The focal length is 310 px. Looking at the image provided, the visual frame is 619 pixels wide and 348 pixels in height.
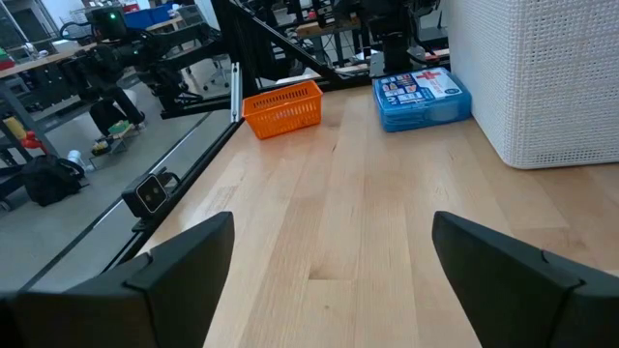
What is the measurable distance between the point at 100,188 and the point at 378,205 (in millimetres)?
2877

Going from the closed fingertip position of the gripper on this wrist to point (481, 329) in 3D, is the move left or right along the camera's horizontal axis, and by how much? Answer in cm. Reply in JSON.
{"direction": "right", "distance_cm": 3.6}

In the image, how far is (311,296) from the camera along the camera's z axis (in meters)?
0.278

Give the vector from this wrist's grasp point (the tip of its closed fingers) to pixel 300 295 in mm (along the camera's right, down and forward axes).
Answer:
(-17, 90, 172)

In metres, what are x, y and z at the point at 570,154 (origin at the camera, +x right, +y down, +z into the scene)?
(0.277, -0.021, 0.327)

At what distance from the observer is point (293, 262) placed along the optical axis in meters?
0.316

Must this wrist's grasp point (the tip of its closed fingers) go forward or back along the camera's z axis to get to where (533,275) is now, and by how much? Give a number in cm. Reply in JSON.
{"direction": "back", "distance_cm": 4.4}

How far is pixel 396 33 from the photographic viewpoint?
25.57 inches

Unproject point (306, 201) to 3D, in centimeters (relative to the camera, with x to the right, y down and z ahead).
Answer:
(-0.2, 3.5, 39.8)

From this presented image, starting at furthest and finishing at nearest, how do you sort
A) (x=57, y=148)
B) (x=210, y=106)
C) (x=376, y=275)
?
(x=57, y=148) > (x=210, y=106) > (x=376, y=275)

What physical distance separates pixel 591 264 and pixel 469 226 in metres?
0.239

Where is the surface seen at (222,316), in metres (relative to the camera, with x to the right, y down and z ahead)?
(-0.076, 0.128, 0.280)

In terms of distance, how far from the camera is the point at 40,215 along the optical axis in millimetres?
2422

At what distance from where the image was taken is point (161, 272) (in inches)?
2.55

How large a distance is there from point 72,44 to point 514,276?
382.3 cm

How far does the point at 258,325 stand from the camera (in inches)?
10.41

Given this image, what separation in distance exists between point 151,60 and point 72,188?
239.6cm

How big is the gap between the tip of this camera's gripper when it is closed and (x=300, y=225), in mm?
256

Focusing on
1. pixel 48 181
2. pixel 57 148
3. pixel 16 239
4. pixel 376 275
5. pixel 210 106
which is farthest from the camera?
pixel 57 148

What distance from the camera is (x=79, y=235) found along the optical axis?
6.683ft

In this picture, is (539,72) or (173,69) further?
(173,69)

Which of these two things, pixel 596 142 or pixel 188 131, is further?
pixel 188 131

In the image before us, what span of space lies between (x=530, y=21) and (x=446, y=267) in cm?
26.7

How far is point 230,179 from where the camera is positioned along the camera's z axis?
494 mm

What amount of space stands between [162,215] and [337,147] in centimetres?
27.8

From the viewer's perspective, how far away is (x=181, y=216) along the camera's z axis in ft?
1.439

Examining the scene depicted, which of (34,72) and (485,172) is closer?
(485,172)
